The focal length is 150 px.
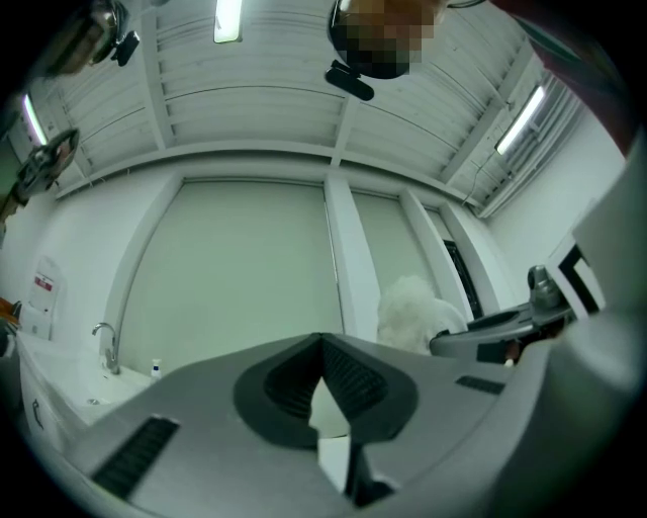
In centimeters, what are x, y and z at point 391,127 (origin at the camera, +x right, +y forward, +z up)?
(78.1, 137.0, 154.6)

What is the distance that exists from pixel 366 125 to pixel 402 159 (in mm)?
695

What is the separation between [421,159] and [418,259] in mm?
1498

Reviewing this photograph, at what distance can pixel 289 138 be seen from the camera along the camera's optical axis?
1.38 m

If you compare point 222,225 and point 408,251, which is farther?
point 408,251

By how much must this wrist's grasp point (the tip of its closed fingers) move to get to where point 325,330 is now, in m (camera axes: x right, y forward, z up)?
(-0.007, 0.786, -0.384)

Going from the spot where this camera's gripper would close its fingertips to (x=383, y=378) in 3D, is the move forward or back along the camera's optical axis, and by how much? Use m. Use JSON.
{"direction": "back", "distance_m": 0.055}

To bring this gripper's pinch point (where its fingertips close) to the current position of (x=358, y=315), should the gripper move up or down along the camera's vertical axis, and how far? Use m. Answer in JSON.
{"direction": "down", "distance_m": 0.257}

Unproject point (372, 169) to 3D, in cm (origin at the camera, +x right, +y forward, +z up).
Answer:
(60.5, 173.1, 115.3)

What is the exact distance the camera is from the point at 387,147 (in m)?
1.57

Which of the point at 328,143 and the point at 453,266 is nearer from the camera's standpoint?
the point at 453,266

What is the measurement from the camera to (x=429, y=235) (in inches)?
55.89

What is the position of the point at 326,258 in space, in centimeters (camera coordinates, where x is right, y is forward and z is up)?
(0.8, 116.5, 1.1)

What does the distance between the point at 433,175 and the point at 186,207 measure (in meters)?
3.19

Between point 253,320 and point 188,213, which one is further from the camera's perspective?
point 188,213

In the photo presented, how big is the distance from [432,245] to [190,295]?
2087mm

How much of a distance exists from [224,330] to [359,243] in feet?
3.44

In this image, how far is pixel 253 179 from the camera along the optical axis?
1429mm

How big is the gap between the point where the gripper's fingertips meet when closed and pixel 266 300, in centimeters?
89.6

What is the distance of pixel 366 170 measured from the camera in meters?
1.68

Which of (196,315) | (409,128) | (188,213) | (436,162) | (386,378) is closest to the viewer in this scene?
(386,378)

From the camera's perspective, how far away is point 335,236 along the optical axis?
1.20 metres

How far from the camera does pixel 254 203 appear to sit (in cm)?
128.2

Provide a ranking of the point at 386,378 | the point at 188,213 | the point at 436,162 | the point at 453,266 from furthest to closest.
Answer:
the point at 436,162 > the point at 453,266 > the point at 188,213 > the point at 386,378

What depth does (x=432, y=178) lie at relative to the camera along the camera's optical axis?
1.75 meters

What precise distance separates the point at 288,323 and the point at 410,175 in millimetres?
2200

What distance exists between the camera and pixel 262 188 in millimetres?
1410
